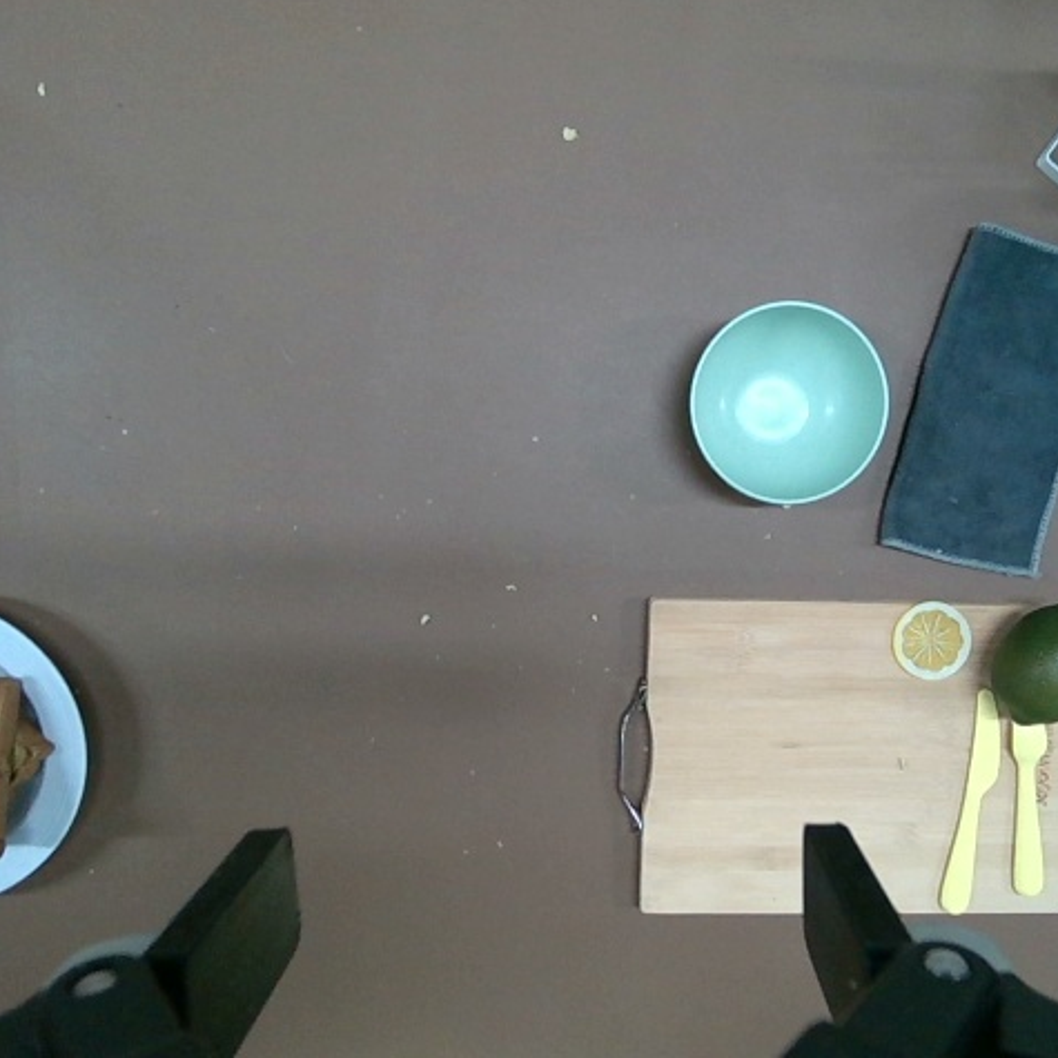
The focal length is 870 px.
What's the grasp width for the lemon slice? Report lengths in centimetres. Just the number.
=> 5.8
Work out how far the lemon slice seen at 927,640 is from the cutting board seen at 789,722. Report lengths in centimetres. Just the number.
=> 11.8
